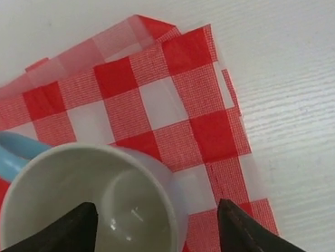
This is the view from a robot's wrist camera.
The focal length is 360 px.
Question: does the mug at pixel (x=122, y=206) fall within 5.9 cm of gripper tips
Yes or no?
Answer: no

